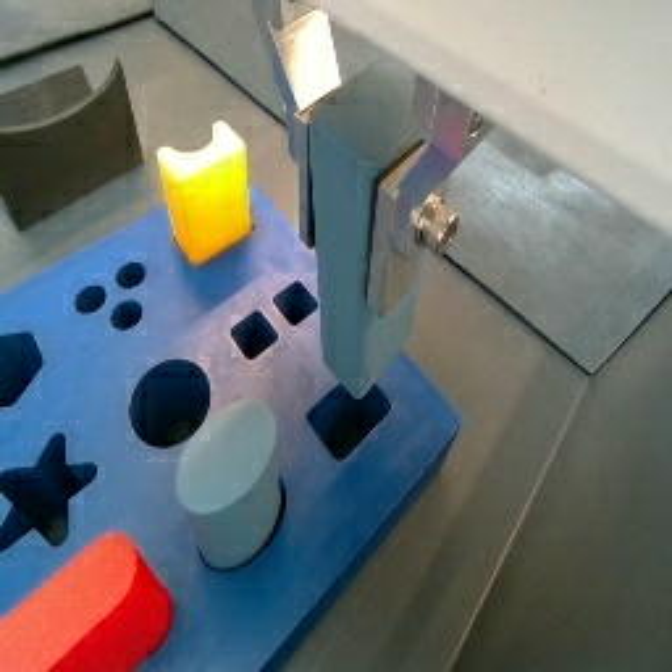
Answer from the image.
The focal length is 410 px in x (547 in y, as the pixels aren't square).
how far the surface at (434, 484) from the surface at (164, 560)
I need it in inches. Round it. 6 in.
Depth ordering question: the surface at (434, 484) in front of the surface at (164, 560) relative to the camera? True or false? False.
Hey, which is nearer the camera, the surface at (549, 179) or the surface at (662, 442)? The surface at (662, 442).
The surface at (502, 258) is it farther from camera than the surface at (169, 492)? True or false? True.
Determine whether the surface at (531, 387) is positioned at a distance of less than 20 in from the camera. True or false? True.
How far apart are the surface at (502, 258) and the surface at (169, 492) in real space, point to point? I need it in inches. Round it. 11 in.
